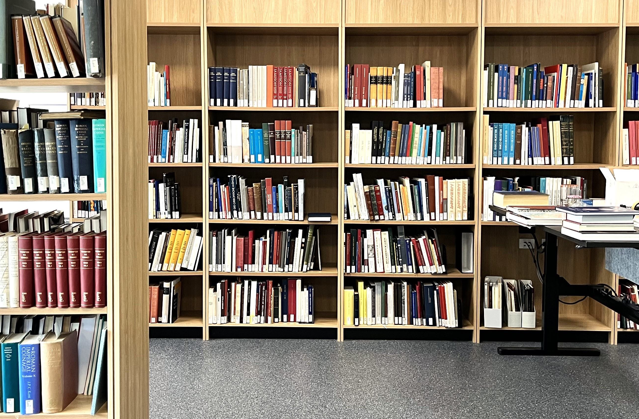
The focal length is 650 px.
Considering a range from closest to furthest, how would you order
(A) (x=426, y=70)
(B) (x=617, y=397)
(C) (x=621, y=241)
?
(C) (x=621, y=241)
(B) (x=617, y=397)
(A) (x=426, y=70)

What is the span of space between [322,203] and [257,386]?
5.15ft

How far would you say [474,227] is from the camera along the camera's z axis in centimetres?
447

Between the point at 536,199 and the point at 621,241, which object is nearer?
the point at 621,241

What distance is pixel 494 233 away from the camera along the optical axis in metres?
4.77

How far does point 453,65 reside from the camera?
4681 mm

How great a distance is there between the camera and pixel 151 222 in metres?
4.57

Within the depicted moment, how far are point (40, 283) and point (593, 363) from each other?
3.37 m

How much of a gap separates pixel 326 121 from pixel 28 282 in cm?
294

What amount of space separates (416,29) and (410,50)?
279 millimetres

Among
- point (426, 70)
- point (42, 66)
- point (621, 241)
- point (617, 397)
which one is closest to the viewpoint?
point (42, 66)

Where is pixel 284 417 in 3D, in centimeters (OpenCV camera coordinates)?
(-17, 102, 327)

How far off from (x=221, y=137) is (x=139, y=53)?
2120 millimetres

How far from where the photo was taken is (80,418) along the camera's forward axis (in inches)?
83.8

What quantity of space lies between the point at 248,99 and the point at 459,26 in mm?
1478

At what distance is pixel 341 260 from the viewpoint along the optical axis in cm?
443

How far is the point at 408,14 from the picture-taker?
4.34 m

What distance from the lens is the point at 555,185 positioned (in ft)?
14.5

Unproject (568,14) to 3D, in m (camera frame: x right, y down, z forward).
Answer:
(1.65, -1.29, 4.33)

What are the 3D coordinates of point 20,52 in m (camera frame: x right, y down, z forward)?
(-0.93, -0.49, 1.99)

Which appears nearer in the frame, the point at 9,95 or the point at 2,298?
the point at 2,298

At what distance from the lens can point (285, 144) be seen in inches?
173

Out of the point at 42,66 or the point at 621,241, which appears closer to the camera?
the point at 42,66
